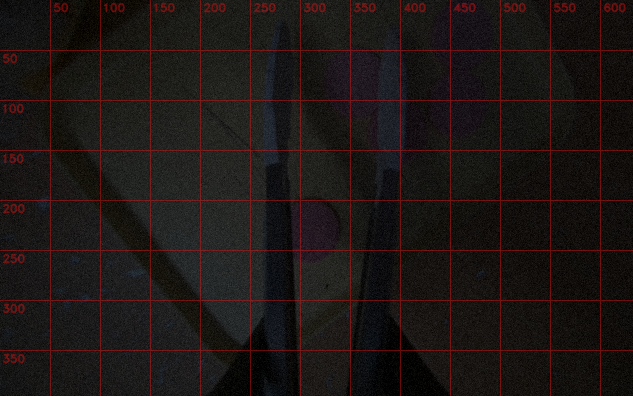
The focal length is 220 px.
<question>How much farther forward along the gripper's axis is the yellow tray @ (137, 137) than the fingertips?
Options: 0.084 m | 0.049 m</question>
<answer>0.084 m</answer>
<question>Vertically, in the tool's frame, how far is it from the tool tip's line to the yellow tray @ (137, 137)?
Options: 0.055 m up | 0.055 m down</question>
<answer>0.055 m up</answer>
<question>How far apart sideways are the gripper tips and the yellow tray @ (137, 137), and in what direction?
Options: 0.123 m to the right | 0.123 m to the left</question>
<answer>0.123 m to the left</answer>
